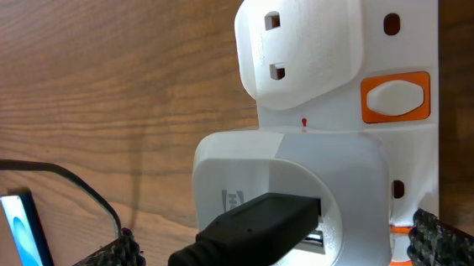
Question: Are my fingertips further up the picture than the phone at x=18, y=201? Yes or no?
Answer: no

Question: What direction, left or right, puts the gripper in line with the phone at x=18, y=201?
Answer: left

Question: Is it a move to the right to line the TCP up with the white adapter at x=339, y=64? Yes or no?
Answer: yes

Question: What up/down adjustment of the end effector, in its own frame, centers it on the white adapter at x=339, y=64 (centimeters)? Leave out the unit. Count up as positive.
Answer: 5.9

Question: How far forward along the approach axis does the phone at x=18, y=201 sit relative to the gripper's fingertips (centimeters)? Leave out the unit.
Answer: 18.4

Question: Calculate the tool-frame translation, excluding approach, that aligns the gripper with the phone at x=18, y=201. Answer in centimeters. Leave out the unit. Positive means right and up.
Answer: (-28.8, -11.3)

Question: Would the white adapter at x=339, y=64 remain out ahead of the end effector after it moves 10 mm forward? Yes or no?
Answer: yes

